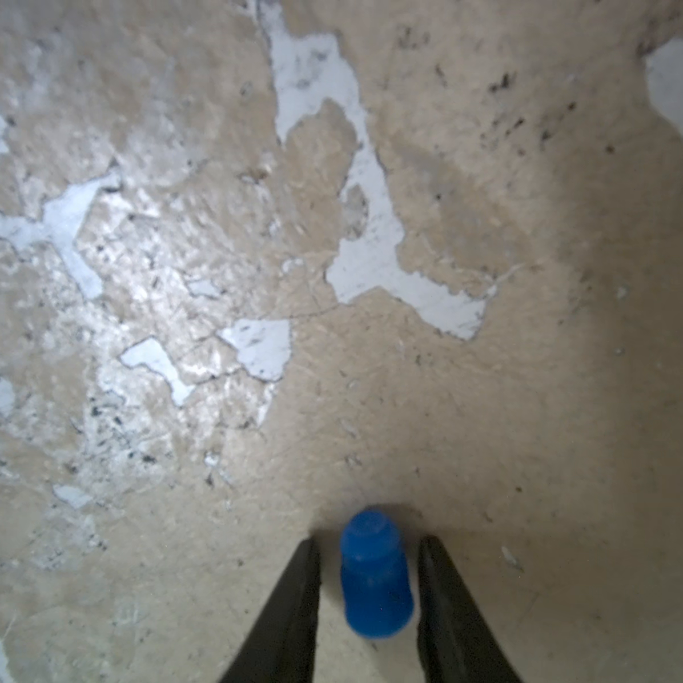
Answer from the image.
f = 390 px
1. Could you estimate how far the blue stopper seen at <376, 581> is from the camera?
3.2 in
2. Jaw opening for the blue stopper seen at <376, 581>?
0.6 in
